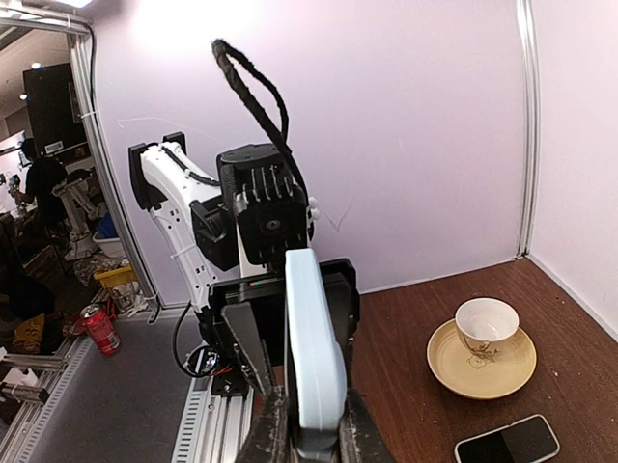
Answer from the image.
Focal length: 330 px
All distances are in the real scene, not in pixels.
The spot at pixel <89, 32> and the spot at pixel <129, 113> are 22.2 cm apart.
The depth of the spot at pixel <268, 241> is 17.3 cm.
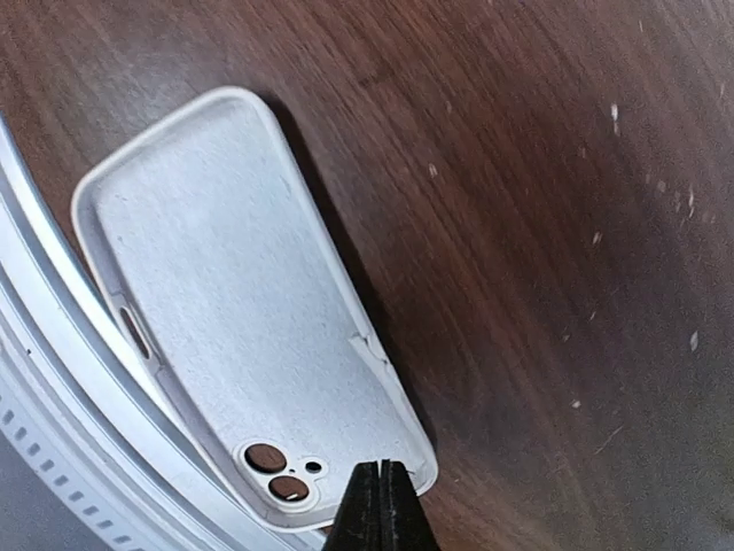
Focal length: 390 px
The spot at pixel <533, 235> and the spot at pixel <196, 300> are 11.0 cm apart.
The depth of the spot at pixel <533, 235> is 11.7 cm.
